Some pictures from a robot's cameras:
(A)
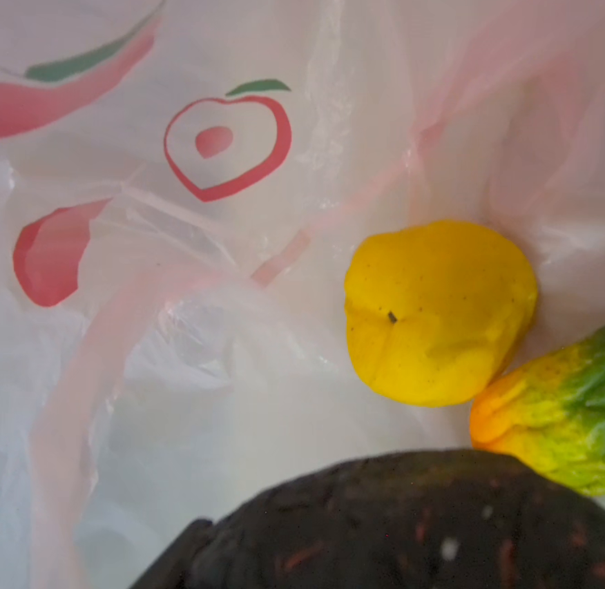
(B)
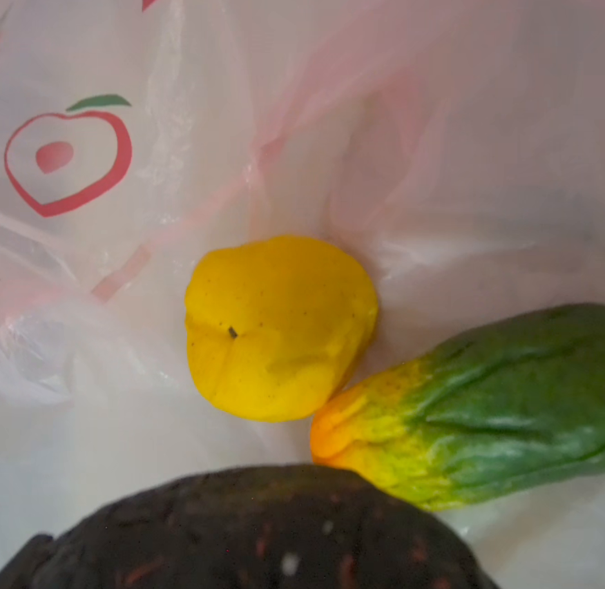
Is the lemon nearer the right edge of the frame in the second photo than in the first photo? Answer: no
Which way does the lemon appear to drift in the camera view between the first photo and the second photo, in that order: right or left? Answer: left
